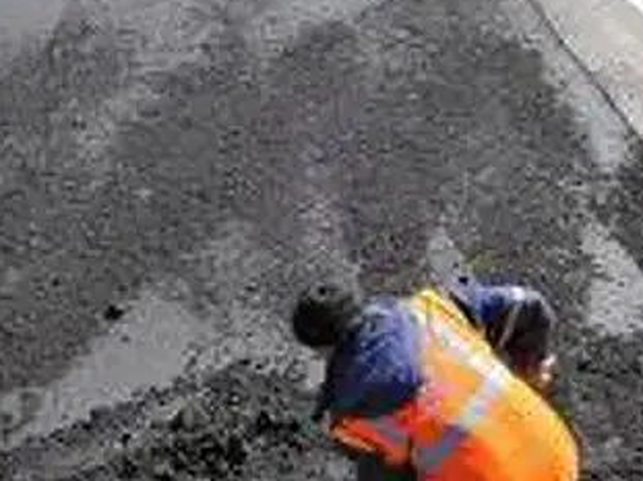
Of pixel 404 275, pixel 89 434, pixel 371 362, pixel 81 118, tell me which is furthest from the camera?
pixel 81 118

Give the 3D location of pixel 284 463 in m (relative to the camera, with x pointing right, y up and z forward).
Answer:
(-0.16, -0.96, 7.35)

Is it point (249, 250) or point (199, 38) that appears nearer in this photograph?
point (249, 250)

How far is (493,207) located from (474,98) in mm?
2366

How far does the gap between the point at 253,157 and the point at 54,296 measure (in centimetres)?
244

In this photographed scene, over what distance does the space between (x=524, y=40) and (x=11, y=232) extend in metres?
5.37

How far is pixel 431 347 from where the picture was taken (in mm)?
5207

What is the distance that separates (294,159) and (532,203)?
1841 millimetres

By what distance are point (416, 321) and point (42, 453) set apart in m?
2.95

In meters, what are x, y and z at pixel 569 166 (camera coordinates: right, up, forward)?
(1.58, 0.48, 10.87)

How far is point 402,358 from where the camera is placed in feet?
16.8

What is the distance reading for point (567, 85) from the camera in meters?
12.7

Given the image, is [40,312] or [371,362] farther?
[40,312]

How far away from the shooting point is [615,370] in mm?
8072

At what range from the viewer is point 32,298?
367 inches

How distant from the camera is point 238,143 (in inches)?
461

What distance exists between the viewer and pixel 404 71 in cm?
1315

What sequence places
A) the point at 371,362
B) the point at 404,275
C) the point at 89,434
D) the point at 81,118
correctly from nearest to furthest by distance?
1. the point at 371,362
2. the point at 89,434
3. the point at 404,275
4. the point at 81,118

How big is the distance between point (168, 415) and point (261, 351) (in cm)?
75

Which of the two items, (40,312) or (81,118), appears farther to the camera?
(81,118)

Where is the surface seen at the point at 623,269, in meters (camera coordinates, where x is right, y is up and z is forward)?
(1.63, -0.16, 9.22)

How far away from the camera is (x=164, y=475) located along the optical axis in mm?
7352

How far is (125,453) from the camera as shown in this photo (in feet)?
24.9
